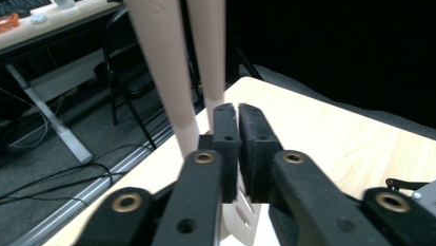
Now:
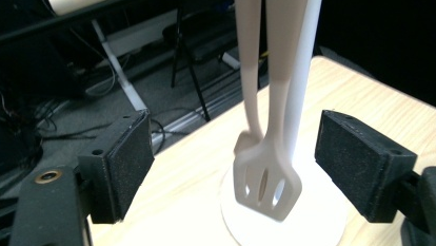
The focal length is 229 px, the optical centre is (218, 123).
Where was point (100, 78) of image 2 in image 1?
[30, 128]
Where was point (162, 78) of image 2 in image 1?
[103, 117]
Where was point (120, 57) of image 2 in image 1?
[52, 101]
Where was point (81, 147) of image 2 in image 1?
[9, 212]
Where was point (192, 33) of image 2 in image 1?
[125, 67]
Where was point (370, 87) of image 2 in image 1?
[294, 98]
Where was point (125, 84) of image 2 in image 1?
[61, 130]
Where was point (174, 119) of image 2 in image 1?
[121, 158]
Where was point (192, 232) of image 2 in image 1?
out of view
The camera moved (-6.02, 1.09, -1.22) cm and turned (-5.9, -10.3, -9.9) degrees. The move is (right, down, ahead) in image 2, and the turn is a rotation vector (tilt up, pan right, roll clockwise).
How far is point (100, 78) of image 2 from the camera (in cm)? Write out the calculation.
Match in image 1: (30, 128)
Lens distortion: small
Corrected for the turn = (30, 128) rotated by (5.9, 10.3, 9.9) degrees = (93, 80)
Parallax in x = 93 - 100 = -7 px, too small to triangulate
Estimated depth ≈ 179.6 cm
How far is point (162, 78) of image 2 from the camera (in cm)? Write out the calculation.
Match in image 1: (103, 117)
Lens distortion: small
Corrected for the turn = (103, 117) rotated by (5.9, 10.3, 9.9) degrees = (154, 79)
Parallax in x = 154 - 162 = -8 px, too small to triangulate
Estimated depth ≈ 171.7 cm
